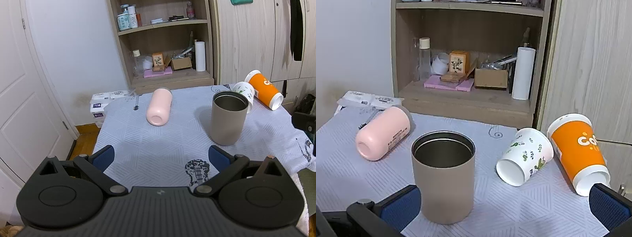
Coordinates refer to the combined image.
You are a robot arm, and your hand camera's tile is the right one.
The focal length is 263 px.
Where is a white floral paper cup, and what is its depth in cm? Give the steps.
Location: (524, 156)
Edges: (499, 176), (545, 135)
Span in the image = √((545 - 499)² + (176 - 135)²) = 62 px
Physical span ≈ 9.8 cm
Depth = focal length × physical span / span in the image = 263 × 9.8 / 62 = 41.6 cm
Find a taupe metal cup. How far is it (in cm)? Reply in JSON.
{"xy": [443, 175], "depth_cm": 26.9}
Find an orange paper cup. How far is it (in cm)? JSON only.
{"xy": [578, 152], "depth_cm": 39.9}
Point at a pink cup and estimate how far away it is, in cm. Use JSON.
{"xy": [384, 138], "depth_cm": 39.6}
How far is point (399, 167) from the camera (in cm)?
40.0
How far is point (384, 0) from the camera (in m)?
0.986
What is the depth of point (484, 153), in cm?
46.3
